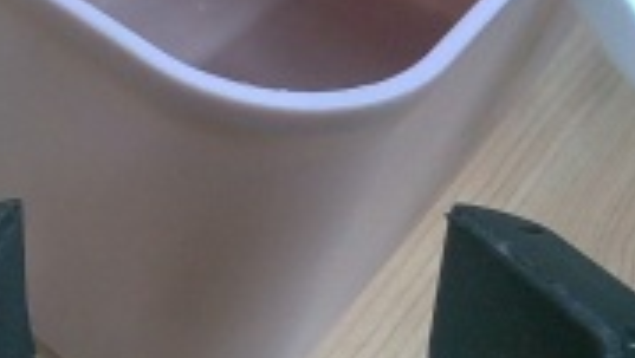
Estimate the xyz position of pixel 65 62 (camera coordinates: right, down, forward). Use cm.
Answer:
(-3.0, -1.4, 9.0)

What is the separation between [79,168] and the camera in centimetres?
11.2

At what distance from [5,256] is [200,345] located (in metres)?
0.064

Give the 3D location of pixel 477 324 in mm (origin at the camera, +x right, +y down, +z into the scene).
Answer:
(19, 18, 97)

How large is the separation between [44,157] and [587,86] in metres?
0.242

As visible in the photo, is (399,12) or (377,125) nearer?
(377,125)

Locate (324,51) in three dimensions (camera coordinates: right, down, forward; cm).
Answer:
(0.1, -4.7, 29.5)

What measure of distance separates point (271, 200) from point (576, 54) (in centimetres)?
24.3

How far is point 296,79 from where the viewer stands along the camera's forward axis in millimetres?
282

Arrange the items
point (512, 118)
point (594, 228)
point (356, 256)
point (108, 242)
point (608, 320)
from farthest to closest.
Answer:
point (512, 118) > point (594, 228) > point (356, 256) > point (108, 242) > point (608, 320)

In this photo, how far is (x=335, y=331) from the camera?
219mm

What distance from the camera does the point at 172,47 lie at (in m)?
0.279

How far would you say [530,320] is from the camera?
87 millimetres

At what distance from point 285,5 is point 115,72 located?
0.230m

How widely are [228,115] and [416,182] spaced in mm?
79

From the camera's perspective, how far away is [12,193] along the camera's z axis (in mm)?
141

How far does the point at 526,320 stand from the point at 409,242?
15.7cm

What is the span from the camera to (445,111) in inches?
5.34

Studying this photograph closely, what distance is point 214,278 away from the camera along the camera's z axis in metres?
0.127

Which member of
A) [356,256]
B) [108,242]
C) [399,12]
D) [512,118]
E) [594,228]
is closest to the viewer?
[108,242]

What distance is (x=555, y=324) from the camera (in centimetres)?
8.3

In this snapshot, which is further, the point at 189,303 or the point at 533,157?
the point at 533,157
